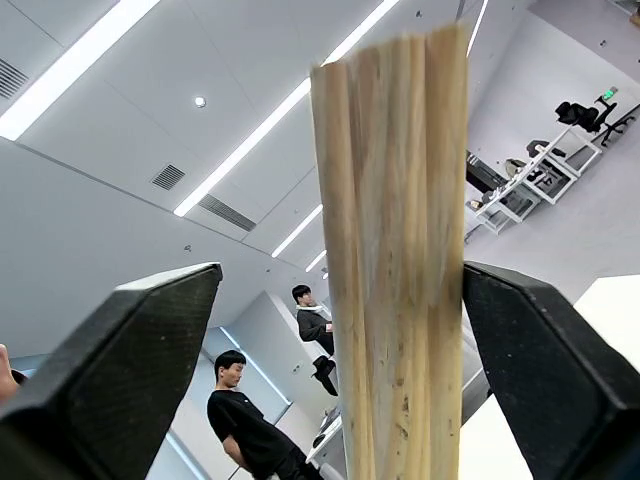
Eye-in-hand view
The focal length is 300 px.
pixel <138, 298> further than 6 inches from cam no
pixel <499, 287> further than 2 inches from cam yes
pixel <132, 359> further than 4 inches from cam no
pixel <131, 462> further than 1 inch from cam yes
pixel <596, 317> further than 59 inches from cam no
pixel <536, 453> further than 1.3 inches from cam yes
